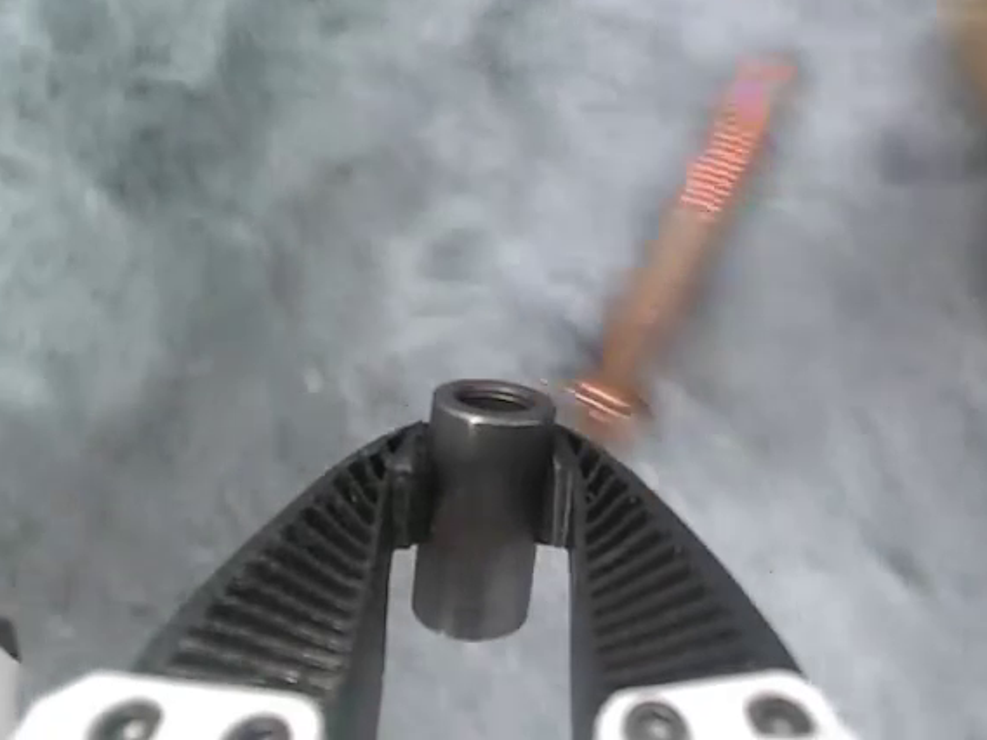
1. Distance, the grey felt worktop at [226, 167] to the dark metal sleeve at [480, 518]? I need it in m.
roughly 0.083 m
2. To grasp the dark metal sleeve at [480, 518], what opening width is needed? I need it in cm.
It measures about 1.7 cm.
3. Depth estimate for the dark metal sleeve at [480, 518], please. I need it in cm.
Roughly 11.6 cm from the viewpoint.
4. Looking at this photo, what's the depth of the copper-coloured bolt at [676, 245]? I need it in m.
Roughly 0.149 m.
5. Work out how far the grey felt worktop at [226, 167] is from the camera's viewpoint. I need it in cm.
Its depth is about 14.8 cm.
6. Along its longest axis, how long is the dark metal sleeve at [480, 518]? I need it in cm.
Somewhere around 4.0 cm.
